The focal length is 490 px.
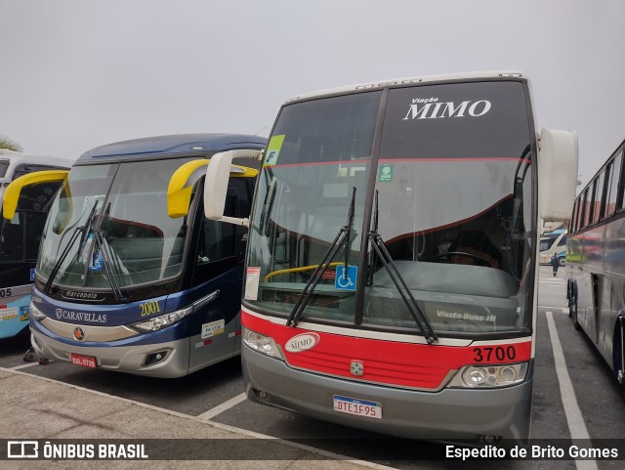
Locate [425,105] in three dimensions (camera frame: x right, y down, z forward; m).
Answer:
(0.94, -1.08, 4.03)

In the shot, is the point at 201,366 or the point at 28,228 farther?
the point at 28,228

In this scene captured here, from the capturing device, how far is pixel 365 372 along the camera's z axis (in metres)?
3.59

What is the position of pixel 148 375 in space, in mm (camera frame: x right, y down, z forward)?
(-1772, 1523, 5266)

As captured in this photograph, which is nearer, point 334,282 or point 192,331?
point 334,282

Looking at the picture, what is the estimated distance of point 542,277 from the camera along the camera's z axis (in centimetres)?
2723

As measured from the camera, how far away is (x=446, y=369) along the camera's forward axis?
3.36 metres

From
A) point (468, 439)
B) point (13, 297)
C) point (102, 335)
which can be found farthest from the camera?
point (13, 297)

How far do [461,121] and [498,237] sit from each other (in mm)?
982

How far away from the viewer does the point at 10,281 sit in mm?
7145

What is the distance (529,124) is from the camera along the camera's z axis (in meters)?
3.69

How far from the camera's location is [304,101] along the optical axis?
4.66 metres

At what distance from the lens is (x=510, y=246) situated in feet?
11.6

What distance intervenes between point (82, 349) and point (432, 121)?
435 centimetres

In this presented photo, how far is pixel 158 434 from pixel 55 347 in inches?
80.0

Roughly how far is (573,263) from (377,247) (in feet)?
27.4

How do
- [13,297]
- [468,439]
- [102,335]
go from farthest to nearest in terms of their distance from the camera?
1. [13,297]
2. [102,335]
3. [468,439]

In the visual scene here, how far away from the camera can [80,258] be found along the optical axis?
566cm

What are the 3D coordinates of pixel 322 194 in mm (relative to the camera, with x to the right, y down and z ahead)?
(87, -341, 4145)

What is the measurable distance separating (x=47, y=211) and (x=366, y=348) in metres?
6.63

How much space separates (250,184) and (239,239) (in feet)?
2.75

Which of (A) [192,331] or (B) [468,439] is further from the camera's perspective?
(A) [192,331]

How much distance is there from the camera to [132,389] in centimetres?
585
